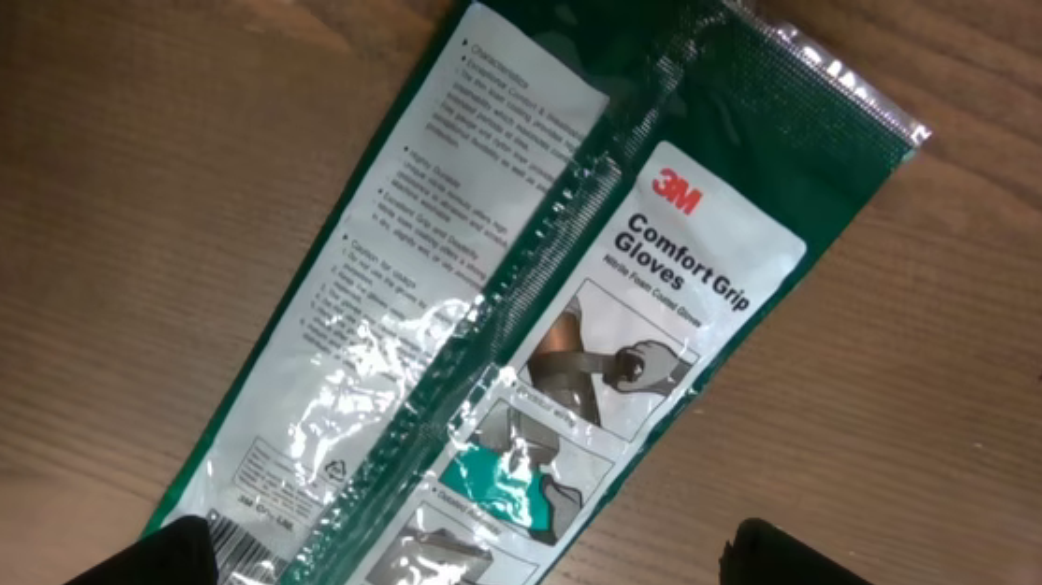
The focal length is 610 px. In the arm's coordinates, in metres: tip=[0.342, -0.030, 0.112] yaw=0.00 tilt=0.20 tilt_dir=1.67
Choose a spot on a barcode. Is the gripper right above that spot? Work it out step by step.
Barcode: at (249, 567)
Going straight down, the gripper lands at: (468, 361)
Offset right in the image ≈ -0.080 m
Offset up in the image ≈ -0.083 m
Image right, in the arm's axes = (cos(yaw), sin(yaw)) = (cos(0.00), sin(0.00)) = (1.000, 0.000)
Image up, in the arm's axes = (-sin(yaw), cos(yaw)) = (0.000, 1.000)
Move = offset right · image right + offset up · image up = -0.080 · (1.000, 0.000) + (-0.083) · (0.000, 1.000) = (-0.080, -0.083) m
Goal = tip + move = (0.342, -0.030) + (-0.080, -0.083) = (0.262, -0.113) m
Distance to move = √((-0.080)² + (-0.083)²) = 0.115 m
Lined up (within 0.02 m)? 0.115 ≥ 0.02, so no
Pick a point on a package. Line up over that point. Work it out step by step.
Package: at (633, 152)
Going straight down, the gripper lands at: (468, 361)
Offset right in the image ≈ 0.048 m
Offset up in the image ≈ 0.065 m
Image right, in the arm's axes = (cos(yaw), sin(yaw)) = (cos(0.00), sin(0.00)) = (1.000, 0.000)
Image up, in the arm's axes = (-sin(yaw), cos(yaw)) = (0.000, 1.000)
Move = offset right · image right + offset up · image up = 0.048 · (1.000, 0.000) + 0.065 · (0.000, 1.000) = (0.048, 0.065) m
Goal = tip + move = (0.342, -0.030) + (0.048, 0.065) = (0.390, 0.035) m
Distance to move = √(0.048² + 0.065²) = 0.081 m
Lined up before moving (within 0.02 m)? 0.081 ≥ 0.02, so no
